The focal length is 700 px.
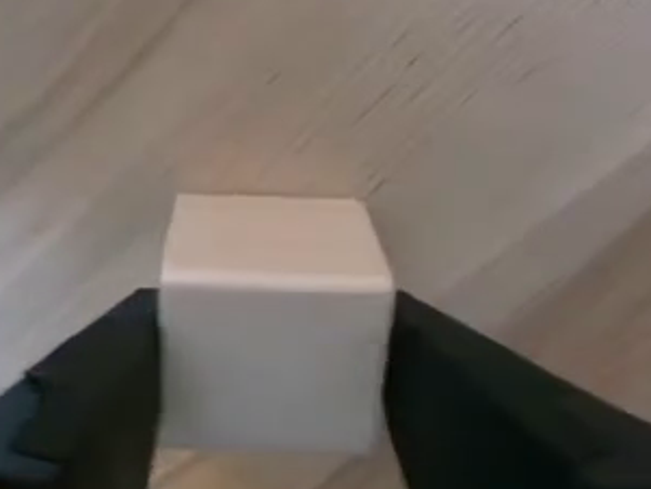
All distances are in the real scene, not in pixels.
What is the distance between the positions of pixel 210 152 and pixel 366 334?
3.9cm

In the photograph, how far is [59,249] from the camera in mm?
116

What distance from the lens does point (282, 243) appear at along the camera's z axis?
0.103 metres

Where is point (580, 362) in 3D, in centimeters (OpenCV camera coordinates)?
(4.5, 2.1, 13.7)

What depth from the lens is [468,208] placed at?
12.1cm

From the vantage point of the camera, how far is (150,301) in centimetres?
9.7

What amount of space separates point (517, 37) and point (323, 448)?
6.8 centimetres

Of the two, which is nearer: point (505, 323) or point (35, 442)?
point (35, 442)

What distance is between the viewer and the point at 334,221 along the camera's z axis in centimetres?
11.0

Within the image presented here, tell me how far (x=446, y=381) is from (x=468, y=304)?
0.150ft

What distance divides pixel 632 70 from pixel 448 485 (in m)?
0.069

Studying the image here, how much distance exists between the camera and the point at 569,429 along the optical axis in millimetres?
70

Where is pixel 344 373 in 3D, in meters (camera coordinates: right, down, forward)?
(0.002, 0.018, 0.100)

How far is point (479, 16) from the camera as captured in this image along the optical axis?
0.352 feet

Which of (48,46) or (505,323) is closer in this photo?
(48,46)

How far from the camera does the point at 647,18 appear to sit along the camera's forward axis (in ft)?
0.362

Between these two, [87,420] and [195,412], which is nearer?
[87,420]
